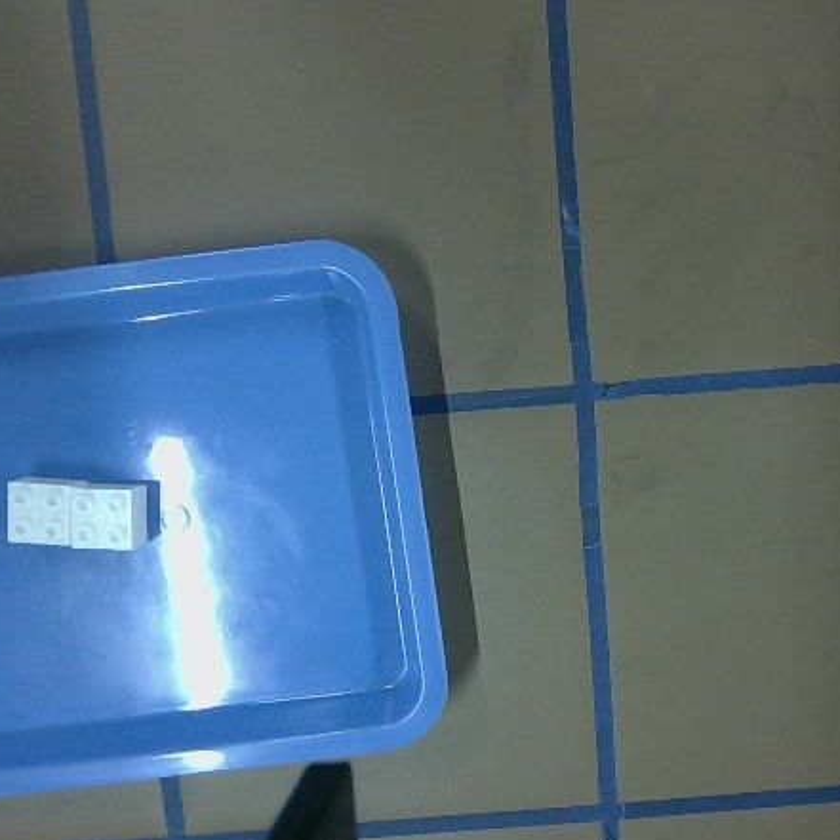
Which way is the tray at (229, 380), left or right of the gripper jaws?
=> left
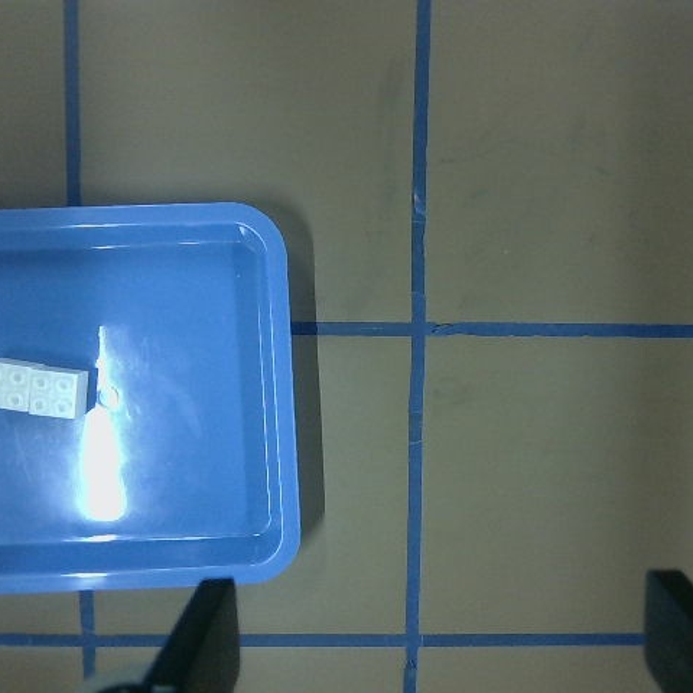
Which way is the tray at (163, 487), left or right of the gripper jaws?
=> left
